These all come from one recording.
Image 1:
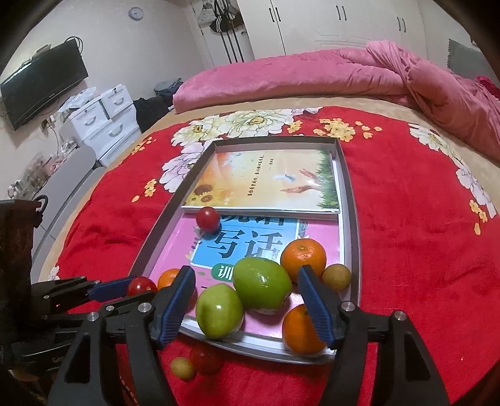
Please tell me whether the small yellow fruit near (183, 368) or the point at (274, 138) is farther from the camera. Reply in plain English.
It's the point at (274, 138).
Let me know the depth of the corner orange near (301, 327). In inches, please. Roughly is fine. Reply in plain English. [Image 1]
Its depth is about 4 inches.
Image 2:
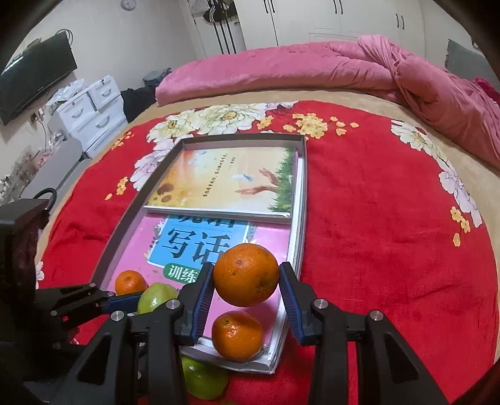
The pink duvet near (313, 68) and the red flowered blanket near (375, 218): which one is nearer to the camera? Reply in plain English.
The red flowered blanket is closest.
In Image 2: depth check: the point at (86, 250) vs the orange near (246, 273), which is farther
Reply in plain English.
That's the point at (86, 250).
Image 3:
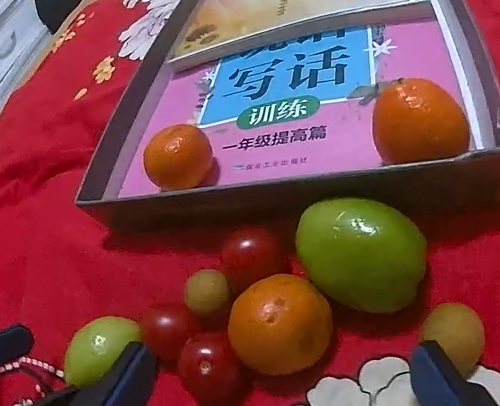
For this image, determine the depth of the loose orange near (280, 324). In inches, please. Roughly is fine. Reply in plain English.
Roughly 5 inches.
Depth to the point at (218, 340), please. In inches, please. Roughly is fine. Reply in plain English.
Approximately 6 inches.
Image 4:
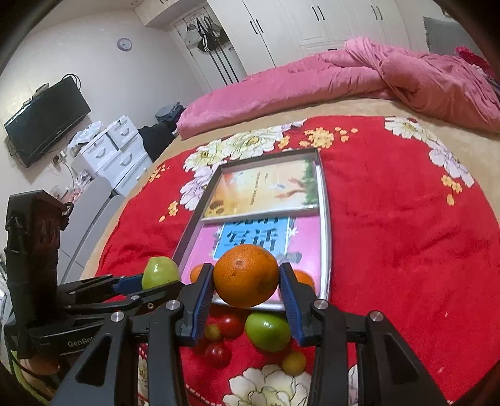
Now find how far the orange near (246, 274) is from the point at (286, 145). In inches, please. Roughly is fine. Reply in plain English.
It's about 15 inches.
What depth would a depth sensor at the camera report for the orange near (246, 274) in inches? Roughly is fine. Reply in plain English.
4 inches, roughly.
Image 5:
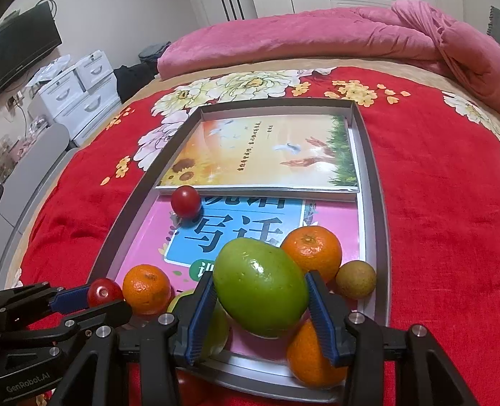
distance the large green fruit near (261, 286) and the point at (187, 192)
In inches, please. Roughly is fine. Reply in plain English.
The distance is about 5 inches.
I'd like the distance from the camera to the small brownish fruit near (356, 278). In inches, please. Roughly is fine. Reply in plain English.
Maybe 5 inches.
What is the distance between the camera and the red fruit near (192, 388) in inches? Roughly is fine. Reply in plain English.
About 4 inches.
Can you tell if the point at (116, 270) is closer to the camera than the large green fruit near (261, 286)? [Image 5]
No.
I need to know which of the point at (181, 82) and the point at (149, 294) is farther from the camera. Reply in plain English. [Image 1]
Probably the point at (181, 82).
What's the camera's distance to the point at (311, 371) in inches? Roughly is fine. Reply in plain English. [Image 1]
It's roughly 5 inches from the lens.
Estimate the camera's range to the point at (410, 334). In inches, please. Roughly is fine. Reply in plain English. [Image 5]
It's roughly 2 inches from the lens.
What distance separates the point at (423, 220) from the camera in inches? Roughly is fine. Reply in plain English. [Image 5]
6 inches from the camera.
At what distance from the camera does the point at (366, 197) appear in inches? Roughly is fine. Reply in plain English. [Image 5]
The depth is 7 inches.
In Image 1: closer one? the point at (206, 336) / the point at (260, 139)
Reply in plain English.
The point at (206, 336), it seems.
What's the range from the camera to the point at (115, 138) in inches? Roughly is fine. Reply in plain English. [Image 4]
Looks like 45 inches.
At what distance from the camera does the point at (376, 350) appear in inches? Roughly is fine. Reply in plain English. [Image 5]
It's about 2 inches away.
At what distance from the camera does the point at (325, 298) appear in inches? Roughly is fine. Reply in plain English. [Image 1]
3 inches or so.
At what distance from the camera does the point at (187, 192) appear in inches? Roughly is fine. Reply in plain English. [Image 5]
That's 8 inches.
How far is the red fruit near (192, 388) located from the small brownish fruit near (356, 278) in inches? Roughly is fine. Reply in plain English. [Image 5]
I'd say 5 inches.
